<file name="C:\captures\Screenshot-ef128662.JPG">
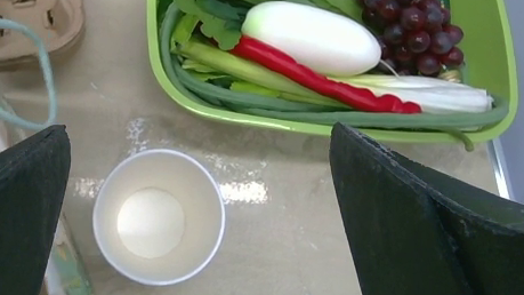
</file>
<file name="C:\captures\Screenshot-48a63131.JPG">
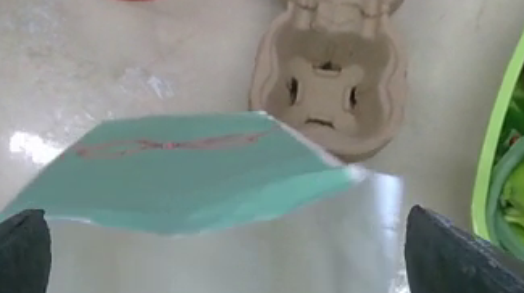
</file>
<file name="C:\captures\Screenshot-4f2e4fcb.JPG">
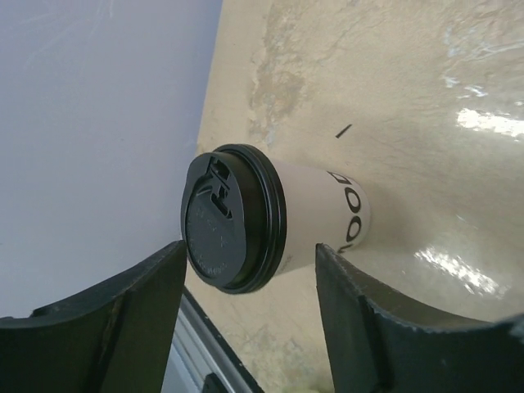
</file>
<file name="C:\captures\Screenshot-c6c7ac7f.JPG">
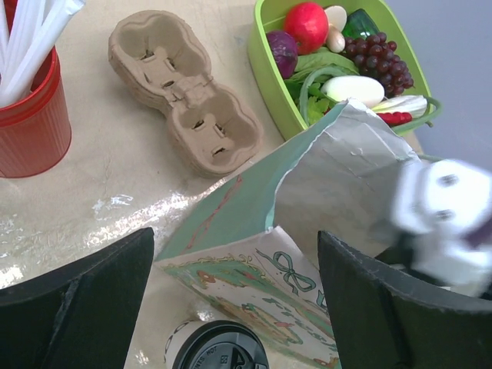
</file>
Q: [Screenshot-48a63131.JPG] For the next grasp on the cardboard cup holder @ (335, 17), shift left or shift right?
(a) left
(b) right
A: b
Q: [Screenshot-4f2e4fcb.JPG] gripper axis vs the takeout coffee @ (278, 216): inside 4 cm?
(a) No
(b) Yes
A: b
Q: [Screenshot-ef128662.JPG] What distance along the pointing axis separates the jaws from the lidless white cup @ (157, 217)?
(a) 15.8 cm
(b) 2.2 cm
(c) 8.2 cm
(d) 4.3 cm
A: c
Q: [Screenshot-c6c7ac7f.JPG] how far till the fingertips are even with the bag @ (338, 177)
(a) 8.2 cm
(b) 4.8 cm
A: a
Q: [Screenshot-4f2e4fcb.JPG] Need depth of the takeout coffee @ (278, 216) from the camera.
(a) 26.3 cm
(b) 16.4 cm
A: b
